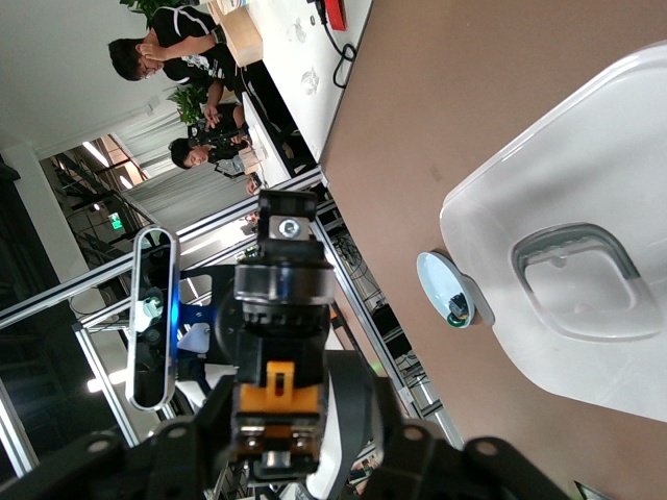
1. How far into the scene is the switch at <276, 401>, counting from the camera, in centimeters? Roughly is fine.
13
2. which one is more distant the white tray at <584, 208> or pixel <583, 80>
pixel <583, 80>
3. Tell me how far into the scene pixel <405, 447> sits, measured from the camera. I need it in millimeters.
109
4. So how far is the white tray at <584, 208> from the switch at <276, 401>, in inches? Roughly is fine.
9
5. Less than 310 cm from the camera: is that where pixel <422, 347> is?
yes
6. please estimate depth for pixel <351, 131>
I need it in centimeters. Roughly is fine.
100
